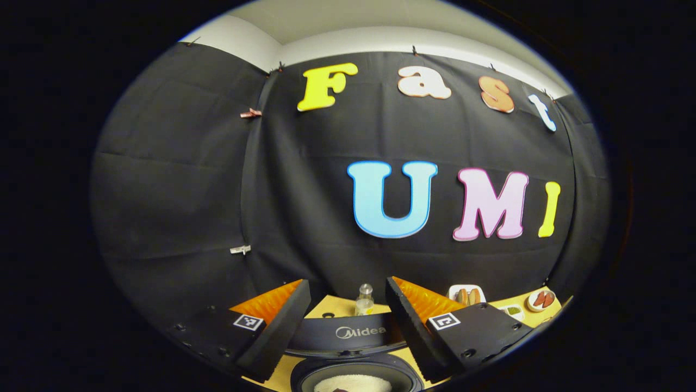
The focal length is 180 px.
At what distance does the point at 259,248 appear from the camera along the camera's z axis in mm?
710

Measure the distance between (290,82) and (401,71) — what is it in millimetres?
628

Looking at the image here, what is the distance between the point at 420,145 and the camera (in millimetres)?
571

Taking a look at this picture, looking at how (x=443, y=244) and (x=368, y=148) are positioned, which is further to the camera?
(x=368, y=148)

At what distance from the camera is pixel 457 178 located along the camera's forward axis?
1.751ft

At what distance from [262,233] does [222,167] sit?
0.388m

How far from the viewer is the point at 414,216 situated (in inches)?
22.37

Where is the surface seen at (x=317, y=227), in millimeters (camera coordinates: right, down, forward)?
(-123, 127, 657)

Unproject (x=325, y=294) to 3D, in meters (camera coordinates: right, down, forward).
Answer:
(-0.098, 0.466, 0.637)

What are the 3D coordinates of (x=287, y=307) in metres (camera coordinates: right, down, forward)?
(-0.040, 0.080, 0.087)

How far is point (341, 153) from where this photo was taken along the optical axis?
65.6 cm

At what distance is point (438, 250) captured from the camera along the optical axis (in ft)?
1.760

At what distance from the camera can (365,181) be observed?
24.58 inches

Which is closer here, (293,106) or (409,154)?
(409,154)

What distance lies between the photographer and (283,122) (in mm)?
740

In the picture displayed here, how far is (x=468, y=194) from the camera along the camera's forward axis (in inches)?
20.38

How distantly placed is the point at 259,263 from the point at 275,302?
76.7 centimetres

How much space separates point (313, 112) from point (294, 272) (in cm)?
82.5

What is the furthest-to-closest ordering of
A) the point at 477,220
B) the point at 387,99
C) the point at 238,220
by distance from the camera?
the point at 238,220, the point at 387,99, the point at 477,220

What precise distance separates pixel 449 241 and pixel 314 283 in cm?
57.6

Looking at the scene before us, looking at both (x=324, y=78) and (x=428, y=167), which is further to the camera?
(x=324, y=78)

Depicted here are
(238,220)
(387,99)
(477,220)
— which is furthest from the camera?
(238,220)

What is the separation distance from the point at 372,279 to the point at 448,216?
0.385 meters
